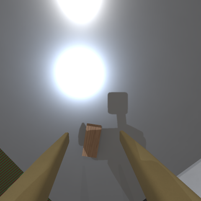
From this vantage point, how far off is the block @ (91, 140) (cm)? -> 27.5
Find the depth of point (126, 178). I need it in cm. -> 30.9
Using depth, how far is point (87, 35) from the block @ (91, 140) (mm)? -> 223
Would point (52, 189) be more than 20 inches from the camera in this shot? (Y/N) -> N
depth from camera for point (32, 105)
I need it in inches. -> 10.8
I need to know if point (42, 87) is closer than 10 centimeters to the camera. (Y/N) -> N
